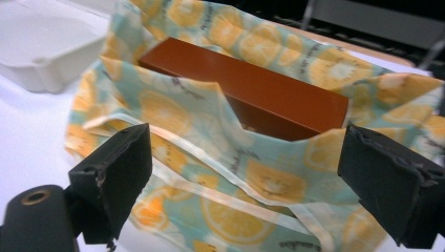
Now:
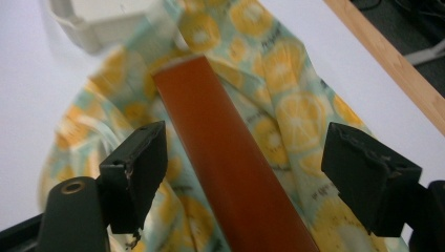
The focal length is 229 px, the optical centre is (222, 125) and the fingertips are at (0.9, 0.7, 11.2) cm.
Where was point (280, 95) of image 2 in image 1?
[237, 42]
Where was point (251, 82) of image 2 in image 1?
[210, 50]
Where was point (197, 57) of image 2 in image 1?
[166, 38]
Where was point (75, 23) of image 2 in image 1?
[37, 62]
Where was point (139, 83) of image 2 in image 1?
[131, 68]
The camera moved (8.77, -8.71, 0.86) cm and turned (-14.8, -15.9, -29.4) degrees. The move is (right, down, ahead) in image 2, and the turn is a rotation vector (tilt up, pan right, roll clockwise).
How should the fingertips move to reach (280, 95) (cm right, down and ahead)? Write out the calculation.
In image 1: (237, 42)
Lens distortion: small
With the camera's turn undone = (237, 42) rotated by (14.8, 15.9, 29.4) degrees = (375, -1)
Parallax in y = -1 - 95 = -96 px
Pixels from centre = -1 - 125 = -126 px
Depth = (focal length × move down - pixels from centre × move ahead) / parallax = (229 × (-8.71) - (-126) × 0.86) / (-96) = (-1994.59 - (-108.36)) / (-96) = -1886.23 / (-96) = 19.6 cm
Right of the camera = (x - centre x) × depth / focal length = (280 - 222) × 19.6 / 229 = 5.0 cm
Down from the camera = (y - centre y) × depth / focal length = (95 - 125) × 19.6 / 229 = -2.6 cm
Offset = (right, down, depth) - fingertips = (5.0, -2.6, 19.6) - (0.9, 0.7, 11.2) = (4.1, -3.3, 8.4) cm
Between the fingers? no
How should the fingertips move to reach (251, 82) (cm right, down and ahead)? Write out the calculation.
In image 1: (210, 50)
Lens distortion: small
With the camera's turn undone = (210, 50) rotated by (14.8, 15.9, 29.4) degrees = (338, -4)
Parallax in x = 338 - 251 = 87 px
Pixels from centre = 338 - 222 = 116 px
Depth = (focal length × move right - pixels from centre × move ahead) / parallax = (229 × 8.77 - 116 × 0.86) / 87 = (2008.33 - 99.76) / 87 = 1908.57 / 87 = 21.9 cm
Right of the camera = (x - centre x) × depth / focal length = (251 - 222) × 21.9 / 229 = 2.8 cm
Down from the camera = (y - centre y) × depth / focal length = (82 - 125) × 21.9 / 229 = -4.1 cm
Offset = (right, down, depth) - fingertips = (2.8, -4.1, 21.9) - (0.9, 0.7, 11.2) = (1.9, -4.8, 10.7) cm
Between the fingers? no
